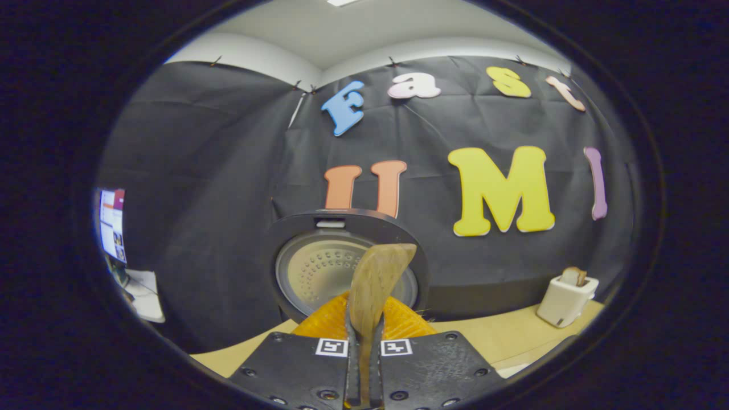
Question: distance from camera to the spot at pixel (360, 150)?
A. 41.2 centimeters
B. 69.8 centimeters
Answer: B. 69.8 centimeters

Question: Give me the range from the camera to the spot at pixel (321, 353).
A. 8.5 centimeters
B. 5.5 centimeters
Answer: B. 5.5 centimeters

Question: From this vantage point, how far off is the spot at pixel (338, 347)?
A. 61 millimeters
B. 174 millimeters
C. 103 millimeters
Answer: A. 61 millimeters

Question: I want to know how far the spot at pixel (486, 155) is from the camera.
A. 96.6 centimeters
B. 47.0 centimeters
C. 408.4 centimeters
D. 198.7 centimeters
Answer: B. 47.0 centimeters

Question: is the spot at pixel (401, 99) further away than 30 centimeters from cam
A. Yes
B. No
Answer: A. Yes

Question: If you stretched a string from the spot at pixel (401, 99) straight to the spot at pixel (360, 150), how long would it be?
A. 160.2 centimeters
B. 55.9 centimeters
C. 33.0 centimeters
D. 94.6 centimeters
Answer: C. 33.0 centimeters

